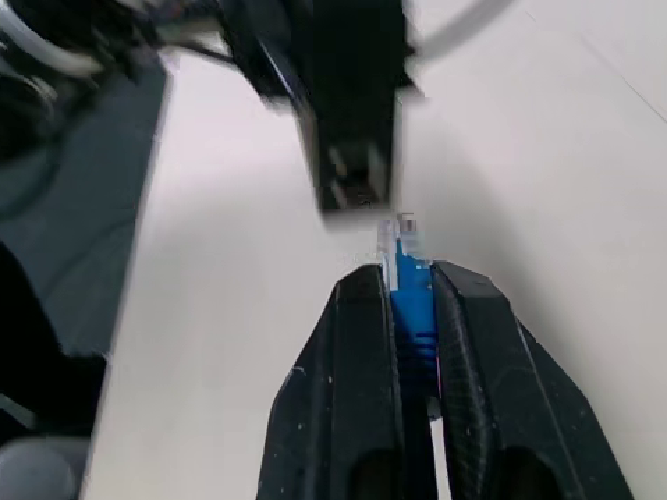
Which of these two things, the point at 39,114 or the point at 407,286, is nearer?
the point at 407,286

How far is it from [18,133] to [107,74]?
5.0 centimetres

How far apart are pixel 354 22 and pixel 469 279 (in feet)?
0.20

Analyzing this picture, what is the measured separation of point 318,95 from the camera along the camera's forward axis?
4.70 inches

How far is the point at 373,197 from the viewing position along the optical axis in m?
0.15

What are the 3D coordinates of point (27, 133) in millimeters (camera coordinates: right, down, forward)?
(-147, -56, 264)

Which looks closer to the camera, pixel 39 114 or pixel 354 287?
pixel 354 287

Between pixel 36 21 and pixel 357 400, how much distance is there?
243 mm

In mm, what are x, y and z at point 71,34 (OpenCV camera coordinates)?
(-114, -94, 239)

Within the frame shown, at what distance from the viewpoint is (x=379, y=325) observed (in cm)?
7.3

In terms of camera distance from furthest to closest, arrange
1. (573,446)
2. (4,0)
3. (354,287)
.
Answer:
(4,0) → (354,287) → (573,446)

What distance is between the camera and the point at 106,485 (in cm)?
27.9

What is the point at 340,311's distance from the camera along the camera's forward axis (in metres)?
0.08

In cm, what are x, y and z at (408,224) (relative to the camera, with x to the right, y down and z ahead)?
(1.5, -0.5, 10.6)

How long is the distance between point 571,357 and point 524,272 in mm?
54

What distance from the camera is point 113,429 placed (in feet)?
0.99

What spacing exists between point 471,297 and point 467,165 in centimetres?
28.6

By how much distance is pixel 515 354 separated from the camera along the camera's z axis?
2.69 inches

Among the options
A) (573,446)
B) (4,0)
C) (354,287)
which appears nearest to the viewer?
(573,446)

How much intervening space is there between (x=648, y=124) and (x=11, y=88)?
35.7 centimetres

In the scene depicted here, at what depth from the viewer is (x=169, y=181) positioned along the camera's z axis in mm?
435

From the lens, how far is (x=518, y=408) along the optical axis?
61mm
